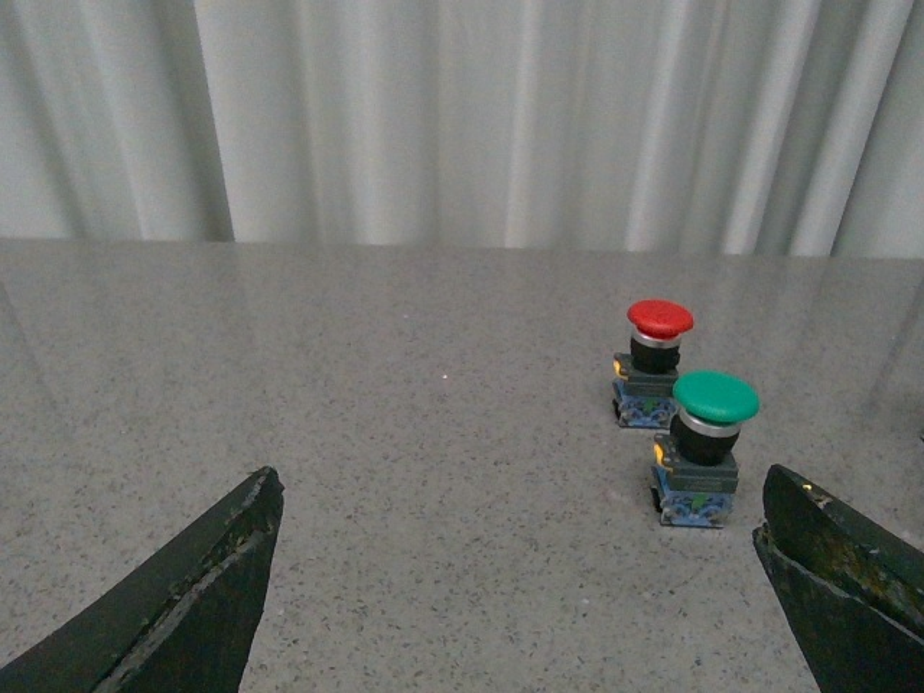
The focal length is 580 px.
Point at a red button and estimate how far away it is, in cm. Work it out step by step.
Pixel: (659, 318)
Edges: (630, 309), (689, 329)
Span in pixels = √((689 - 630)² + (329 - 309)²) = 62 px
Actual span ≈ 3.7 cm
Distance = focal length × actual span / span in pixels = 580 × 3.7 / 62 = 34.6 cm
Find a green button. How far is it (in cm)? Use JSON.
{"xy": [719, 397], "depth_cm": 25.6}
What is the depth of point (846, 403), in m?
0.395
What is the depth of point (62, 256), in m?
0.606
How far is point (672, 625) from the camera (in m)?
0.244
